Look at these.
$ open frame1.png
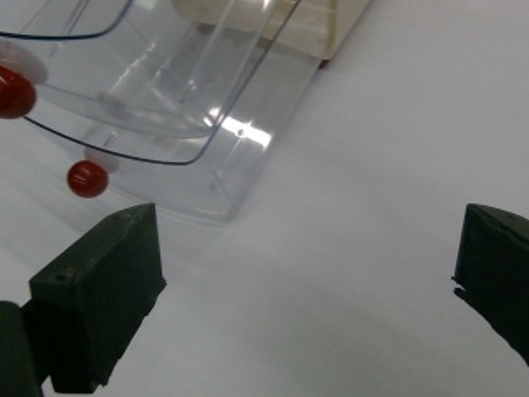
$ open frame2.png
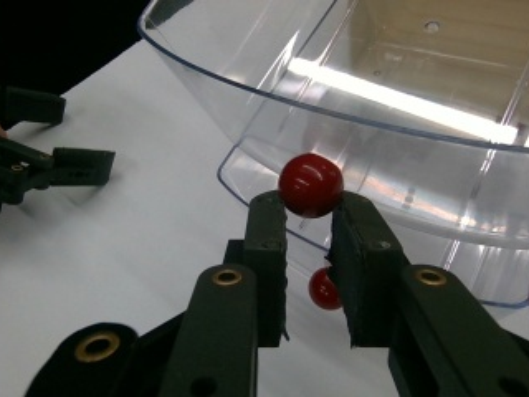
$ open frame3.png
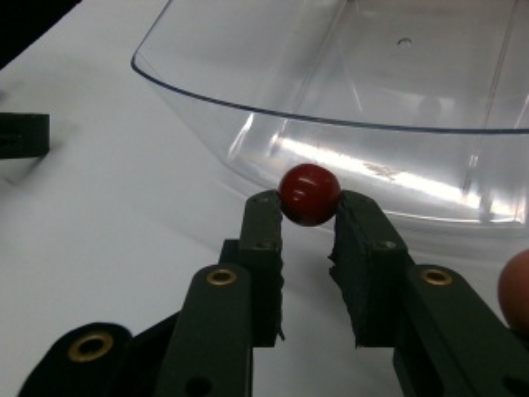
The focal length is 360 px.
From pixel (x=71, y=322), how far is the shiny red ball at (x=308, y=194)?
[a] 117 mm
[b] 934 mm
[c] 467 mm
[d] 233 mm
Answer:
a
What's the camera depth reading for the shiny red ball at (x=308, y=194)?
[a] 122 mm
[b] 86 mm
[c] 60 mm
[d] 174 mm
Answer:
b
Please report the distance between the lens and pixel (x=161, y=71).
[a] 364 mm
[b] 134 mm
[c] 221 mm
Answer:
c
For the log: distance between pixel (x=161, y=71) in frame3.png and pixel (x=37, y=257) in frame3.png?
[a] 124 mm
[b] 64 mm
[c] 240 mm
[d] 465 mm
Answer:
a
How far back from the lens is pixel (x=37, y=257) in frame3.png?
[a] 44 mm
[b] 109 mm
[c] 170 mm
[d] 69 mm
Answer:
c
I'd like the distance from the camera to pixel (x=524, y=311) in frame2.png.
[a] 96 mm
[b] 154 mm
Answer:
b
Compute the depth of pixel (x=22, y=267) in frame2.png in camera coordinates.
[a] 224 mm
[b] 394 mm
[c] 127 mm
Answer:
a
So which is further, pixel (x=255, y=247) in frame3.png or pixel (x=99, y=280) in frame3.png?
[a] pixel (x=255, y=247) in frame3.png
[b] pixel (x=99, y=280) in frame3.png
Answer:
b
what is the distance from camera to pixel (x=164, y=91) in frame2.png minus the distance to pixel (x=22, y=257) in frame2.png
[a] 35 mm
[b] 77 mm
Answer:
b
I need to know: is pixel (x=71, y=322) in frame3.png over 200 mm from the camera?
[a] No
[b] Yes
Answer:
a
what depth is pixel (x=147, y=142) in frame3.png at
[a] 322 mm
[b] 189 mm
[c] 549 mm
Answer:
b
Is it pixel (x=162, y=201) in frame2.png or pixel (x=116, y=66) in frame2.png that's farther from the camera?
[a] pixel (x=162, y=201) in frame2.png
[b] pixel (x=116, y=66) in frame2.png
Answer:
b
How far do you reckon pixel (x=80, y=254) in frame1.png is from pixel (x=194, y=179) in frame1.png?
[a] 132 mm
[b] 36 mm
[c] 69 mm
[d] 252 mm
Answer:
a
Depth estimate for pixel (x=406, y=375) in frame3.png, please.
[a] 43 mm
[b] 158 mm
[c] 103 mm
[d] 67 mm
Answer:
d
